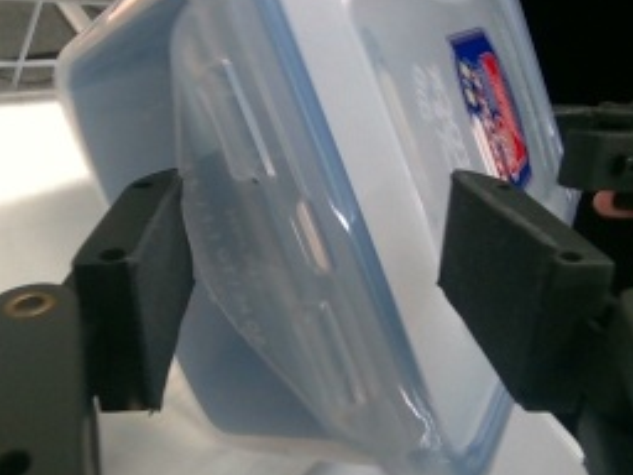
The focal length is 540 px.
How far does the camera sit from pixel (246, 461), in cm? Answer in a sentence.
Pixel (246, 461) sits 35.1 cm from the camera.
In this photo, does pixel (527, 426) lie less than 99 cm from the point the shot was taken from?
Yes
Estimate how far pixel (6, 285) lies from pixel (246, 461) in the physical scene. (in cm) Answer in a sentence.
Pixel (246, 461) and pixel (6, 285) sit about 19.1 cm from each other.
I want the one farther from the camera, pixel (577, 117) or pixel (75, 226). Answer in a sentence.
Out of pixel (577, 117) and pixel (75, 226), the one further from the camera is pixel (75, 226).
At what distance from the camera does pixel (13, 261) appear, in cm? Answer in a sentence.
Pixel (13, 261) sits 33.9 cm from the camera.
